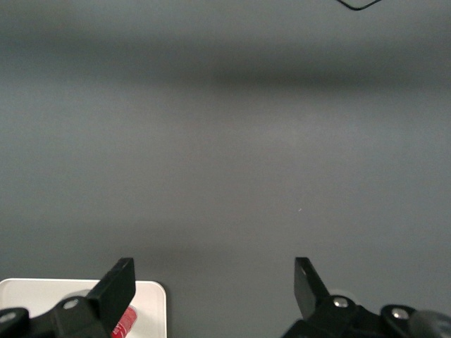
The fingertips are 42.5cm off the table.
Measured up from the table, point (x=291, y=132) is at 0.0cm.
